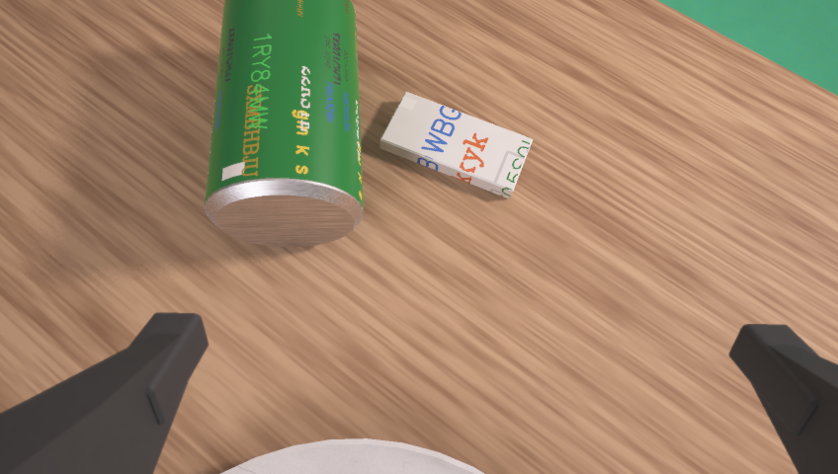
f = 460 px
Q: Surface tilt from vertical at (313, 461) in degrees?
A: 56 deg
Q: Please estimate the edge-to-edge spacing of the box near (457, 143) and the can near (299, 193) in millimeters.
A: 15 mm
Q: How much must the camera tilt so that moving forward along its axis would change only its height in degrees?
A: 21 deg
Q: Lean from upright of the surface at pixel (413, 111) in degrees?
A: 90 deg
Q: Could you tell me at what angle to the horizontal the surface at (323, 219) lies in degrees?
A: 90 deg
